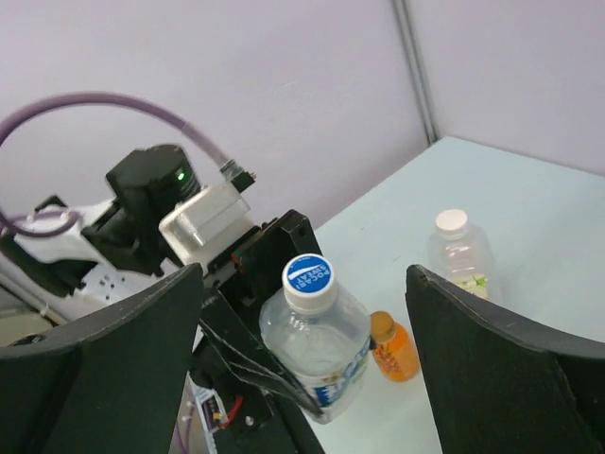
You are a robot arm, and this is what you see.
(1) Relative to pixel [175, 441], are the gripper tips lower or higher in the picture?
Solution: Higher.
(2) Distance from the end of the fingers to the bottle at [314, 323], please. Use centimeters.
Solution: 7.6 centimeters.
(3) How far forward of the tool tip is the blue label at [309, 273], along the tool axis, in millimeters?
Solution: 28 millimeters.
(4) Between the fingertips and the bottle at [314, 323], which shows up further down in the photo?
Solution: The bottle at [314, 323].
